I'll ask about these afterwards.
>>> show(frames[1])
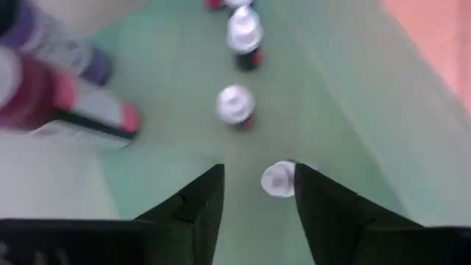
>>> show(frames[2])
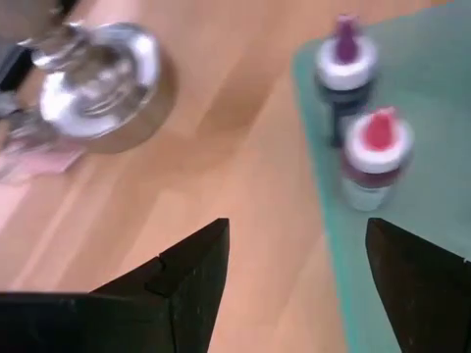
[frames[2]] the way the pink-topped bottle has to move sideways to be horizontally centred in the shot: left.
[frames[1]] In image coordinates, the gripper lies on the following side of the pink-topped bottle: right.
